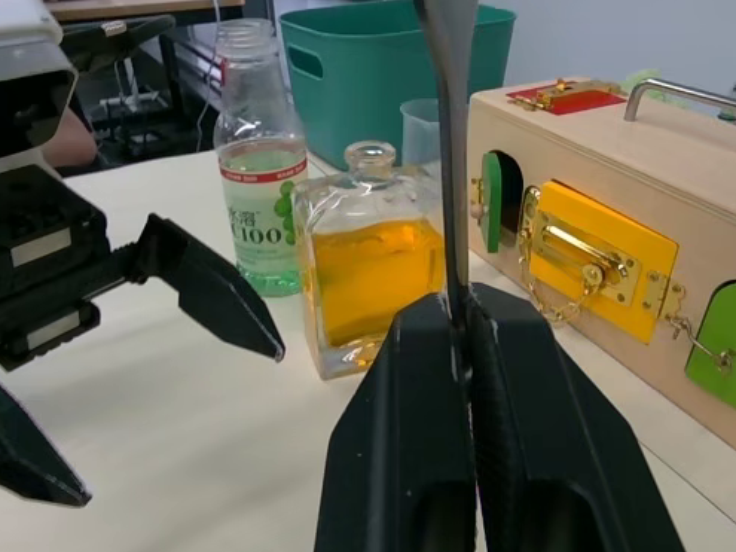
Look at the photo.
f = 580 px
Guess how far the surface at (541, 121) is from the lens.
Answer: about 0.396 meters
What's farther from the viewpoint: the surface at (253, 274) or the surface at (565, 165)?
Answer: the surface at (253, 274)
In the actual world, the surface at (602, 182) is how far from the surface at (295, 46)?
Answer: about 0.395 meters
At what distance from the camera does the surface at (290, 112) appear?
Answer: about 0.403 meters
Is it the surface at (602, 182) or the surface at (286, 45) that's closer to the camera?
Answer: the surface at (602, 182)
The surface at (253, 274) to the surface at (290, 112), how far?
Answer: about 0.122 meters
